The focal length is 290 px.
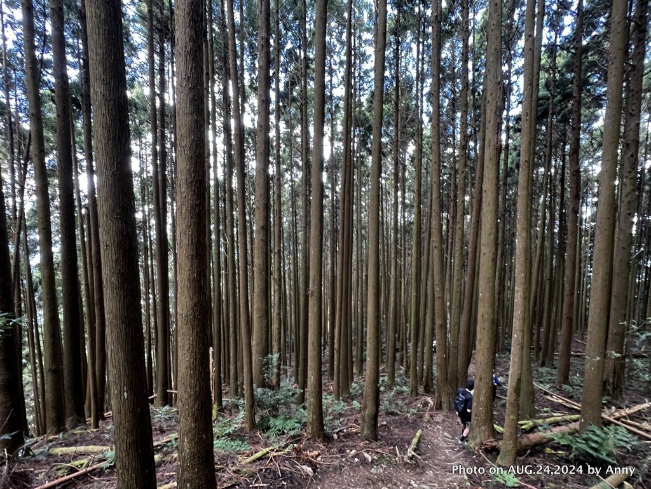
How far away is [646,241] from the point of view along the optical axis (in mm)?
13156

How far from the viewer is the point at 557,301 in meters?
13.3

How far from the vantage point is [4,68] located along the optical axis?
594 centimetres

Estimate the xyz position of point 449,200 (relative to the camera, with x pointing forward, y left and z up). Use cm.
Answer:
(1399, -593, 210)

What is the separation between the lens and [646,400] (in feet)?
20.1

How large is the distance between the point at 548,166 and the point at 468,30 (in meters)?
4.48

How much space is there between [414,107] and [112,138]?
1072 centimetres

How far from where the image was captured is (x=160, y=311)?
640 cm

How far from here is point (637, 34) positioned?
19.9 feet

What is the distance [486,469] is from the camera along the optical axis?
4.28 meters

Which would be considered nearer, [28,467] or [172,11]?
[28,467]

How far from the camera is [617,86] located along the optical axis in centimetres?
431

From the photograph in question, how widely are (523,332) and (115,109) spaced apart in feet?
18.3

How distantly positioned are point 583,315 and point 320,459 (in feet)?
66.5

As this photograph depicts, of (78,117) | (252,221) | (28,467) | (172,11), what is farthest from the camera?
(252,221)

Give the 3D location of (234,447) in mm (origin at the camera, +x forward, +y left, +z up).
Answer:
(4402, 1366, -3059)

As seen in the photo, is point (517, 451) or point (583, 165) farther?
point (583, 165)

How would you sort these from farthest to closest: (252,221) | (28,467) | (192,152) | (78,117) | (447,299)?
(447,299), (252,221), (78,117), (28,467), (192,152)

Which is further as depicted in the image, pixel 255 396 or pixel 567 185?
pixel 567 185

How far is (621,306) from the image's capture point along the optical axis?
230 inches

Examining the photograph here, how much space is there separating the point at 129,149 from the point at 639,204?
16.4 meters

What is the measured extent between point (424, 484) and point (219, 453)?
2984 millimetres

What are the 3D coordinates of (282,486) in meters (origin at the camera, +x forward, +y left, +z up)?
(3.77, 0.55, -3.12)
